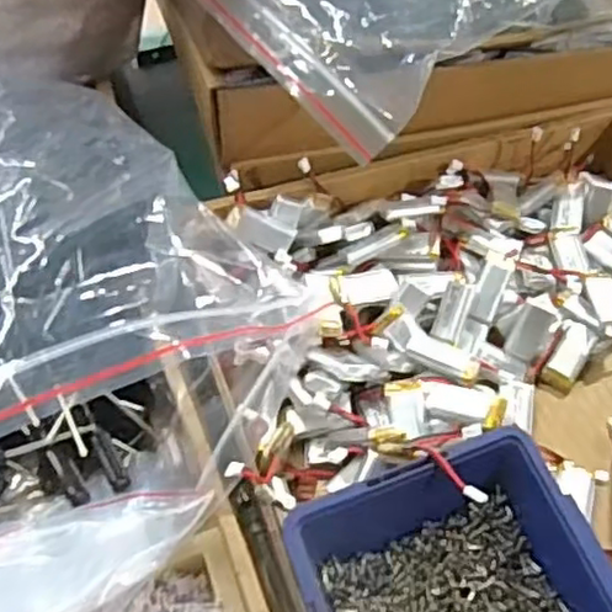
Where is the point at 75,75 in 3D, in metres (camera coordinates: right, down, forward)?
(-0.167, -0.170, 0.585)

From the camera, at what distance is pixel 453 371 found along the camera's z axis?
0.439 m

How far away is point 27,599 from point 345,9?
0.325m

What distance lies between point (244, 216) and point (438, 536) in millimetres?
216

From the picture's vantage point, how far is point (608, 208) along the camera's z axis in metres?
0.514

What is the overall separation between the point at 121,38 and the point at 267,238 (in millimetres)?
221

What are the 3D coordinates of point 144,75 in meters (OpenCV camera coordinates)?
(-0.149, -0.217, 0.741)

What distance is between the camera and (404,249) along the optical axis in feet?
1.612

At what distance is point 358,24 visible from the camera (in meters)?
0.421

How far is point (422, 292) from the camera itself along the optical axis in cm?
47.4

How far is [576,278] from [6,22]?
16.19 inches

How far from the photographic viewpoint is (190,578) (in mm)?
382

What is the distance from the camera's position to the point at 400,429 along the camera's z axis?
0.412 m

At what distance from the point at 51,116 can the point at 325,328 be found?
0.609 feet

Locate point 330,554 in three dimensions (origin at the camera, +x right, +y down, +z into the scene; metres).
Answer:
(0.013, 0.110, 0.365)

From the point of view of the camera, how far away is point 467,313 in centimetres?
46.3

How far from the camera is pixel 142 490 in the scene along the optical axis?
40.1 cm
